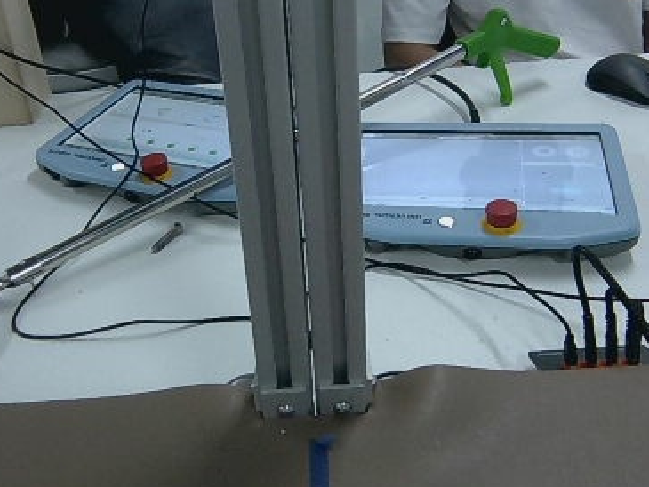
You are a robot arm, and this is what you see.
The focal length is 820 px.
[request] Tell me how far into the scene pixel (299, 107) sits, measured from the camera.
[reply] roughly 372 mm
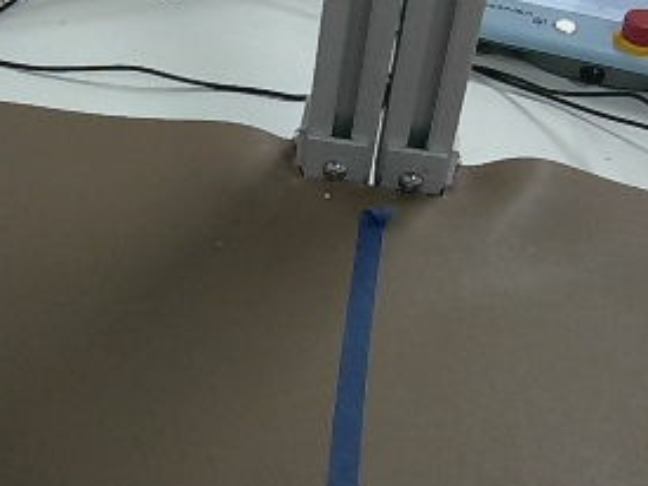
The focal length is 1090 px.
[request] Tell me how far into the scene pixel (524, 338) sits, measured from the camera.
[reply] roughly 422 mm
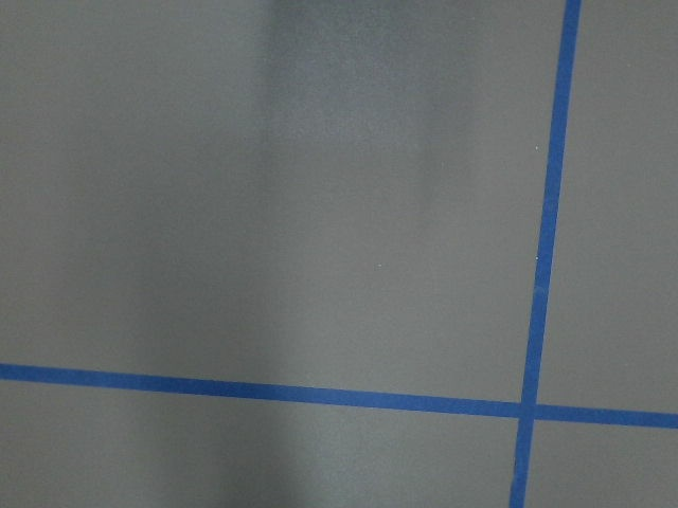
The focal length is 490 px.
[request] Tell me how far into the scene pixel (525, 30) sits, measured from the camera.
[reply] roughly 307 mm
